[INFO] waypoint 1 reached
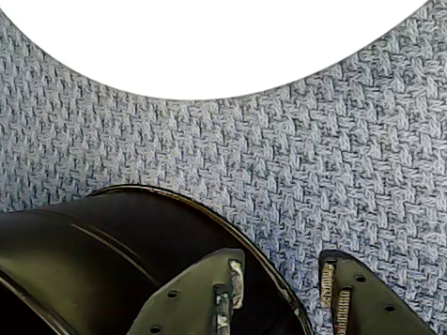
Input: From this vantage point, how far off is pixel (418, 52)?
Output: 153 millimetres.
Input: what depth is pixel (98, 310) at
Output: 130 millimetres.
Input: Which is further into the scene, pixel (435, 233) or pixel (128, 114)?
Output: Pixel (128, 114).
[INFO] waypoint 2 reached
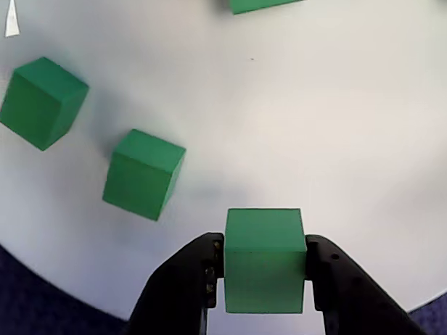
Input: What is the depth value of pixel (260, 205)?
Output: 168 millimetres.
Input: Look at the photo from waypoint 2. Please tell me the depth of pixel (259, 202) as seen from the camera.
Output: 168 millimetres.
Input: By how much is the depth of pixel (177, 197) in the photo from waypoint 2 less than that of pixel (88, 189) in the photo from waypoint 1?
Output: 55 millimetres.
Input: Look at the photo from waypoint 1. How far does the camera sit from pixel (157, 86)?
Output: 172 millimetres.
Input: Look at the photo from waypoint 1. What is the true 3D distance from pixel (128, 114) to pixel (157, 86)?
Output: 44 millimetres.
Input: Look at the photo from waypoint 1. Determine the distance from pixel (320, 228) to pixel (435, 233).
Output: 44 millimetres.
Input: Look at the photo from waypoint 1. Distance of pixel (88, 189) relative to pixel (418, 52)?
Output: 154 millimetres.
